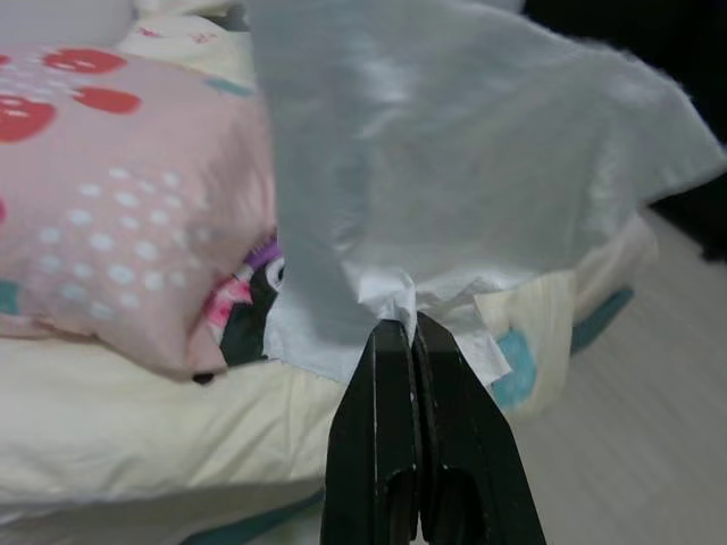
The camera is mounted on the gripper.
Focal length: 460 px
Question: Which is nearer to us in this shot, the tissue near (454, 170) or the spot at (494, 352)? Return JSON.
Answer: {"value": "tissue near (454, 170)"}

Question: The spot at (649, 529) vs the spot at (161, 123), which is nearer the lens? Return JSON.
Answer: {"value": "spot at (161, 123)"}

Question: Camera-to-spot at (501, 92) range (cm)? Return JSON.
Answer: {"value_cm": 9.2}

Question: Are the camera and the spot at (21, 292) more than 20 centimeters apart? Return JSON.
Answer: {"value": true}

